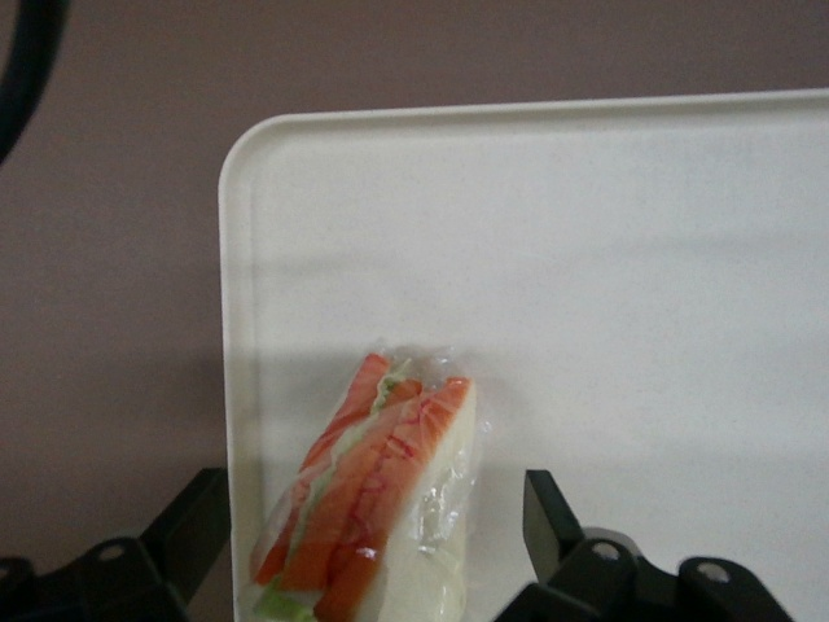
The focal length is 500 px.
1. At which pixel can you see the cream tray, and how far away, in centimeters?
622,259, 22 cm
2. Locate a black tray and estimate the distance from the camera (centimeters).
I can't find the black tray in this picture.
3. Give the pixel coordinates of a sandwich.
377,498
